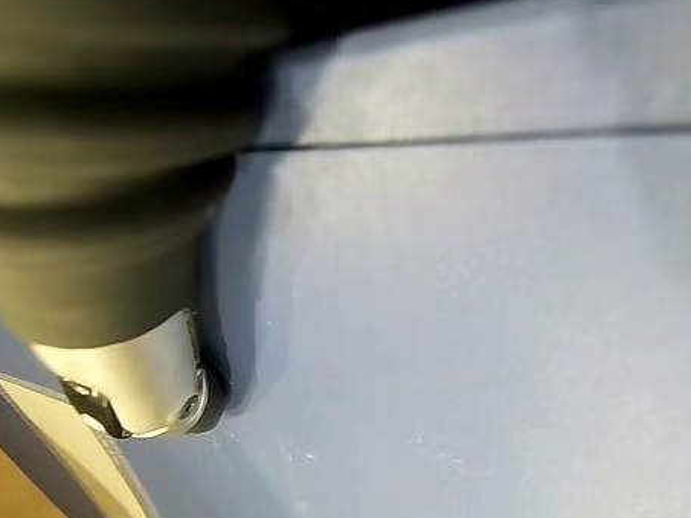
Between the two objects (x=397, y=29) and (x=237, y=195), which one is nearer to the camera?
(x=397, y=29)

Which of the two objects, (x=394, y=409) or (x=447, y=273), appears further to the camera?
(x=394, y=409)

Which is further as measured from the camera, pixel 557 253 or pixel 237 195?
pixel 237 195

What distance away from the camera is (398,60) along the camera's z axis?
0.067m

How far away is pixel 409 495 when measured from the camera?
0.114m

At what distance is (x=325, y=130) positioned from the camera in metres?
0.077

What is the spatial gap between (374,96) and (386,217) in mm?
18

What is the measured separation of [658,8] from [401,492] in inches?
4.12

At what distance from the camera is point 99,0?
0.056 metres

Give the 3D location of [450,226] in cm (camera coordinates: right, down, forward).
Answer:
(1.6, -0.5, 7.5)

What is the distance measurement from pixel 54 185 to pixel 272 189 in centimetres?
3.4

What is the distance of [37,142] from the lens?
0.216 feet

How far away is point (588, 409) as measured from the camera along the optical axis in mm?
80

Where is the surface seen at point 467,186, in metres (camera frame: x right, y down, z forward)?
(0.017, -0.010, 0.071)

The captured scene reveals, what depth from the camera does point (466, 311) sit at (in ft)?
0.267

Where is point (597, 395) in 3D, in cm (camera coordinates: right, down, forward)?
(3.9, 2.2, 7.8)

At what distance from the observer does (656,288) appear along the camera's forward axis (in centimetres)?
6.6

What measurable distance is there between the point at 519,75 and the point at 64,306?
0.289 feet

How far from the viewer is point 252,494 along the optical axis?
15.2cm

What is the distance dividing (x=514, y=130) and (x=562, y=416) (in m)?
0.049
